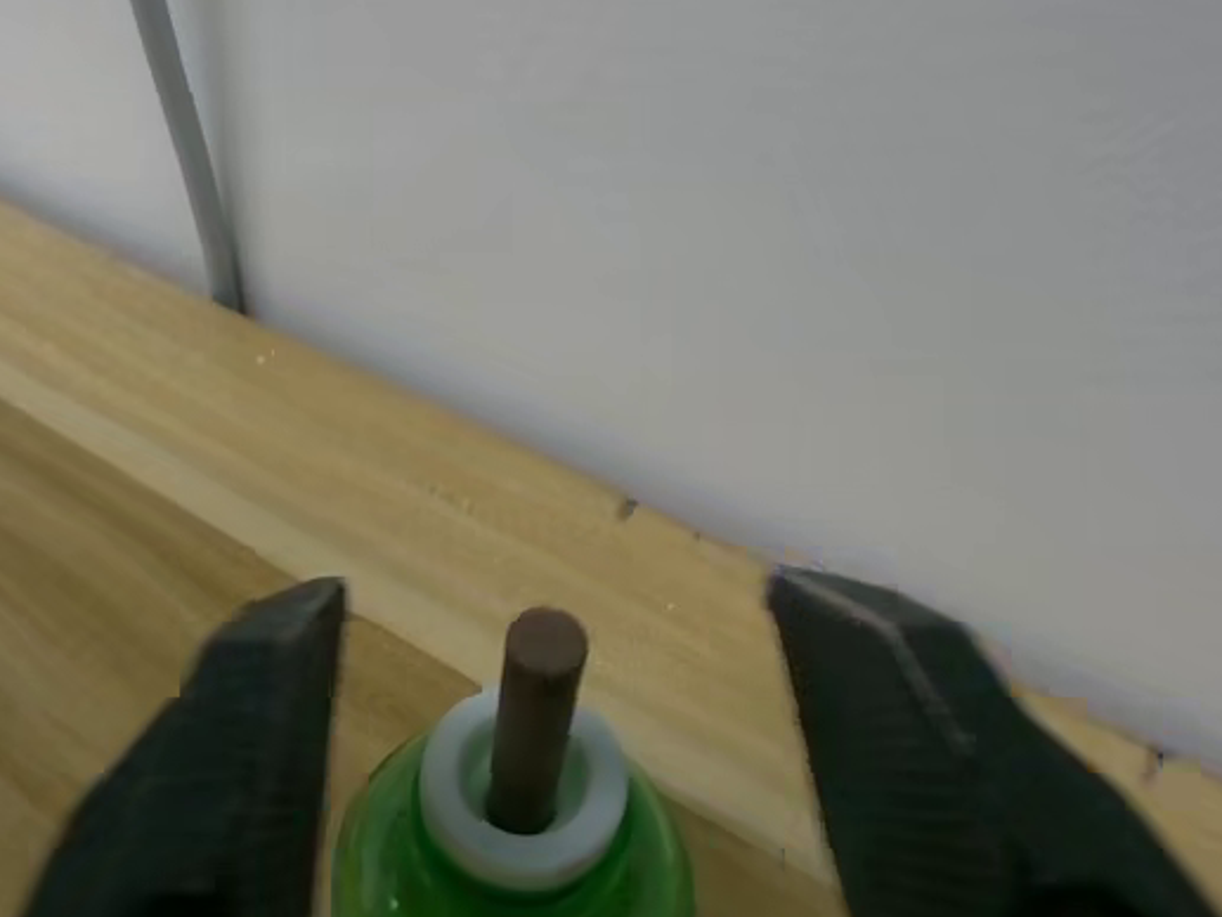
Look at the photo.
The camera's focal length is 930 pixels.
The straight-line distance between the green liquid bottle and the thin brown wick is 0.8 in.
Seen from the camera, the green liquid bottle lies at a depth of 3.6 in.
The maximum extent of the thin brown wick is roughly 0.9 in.
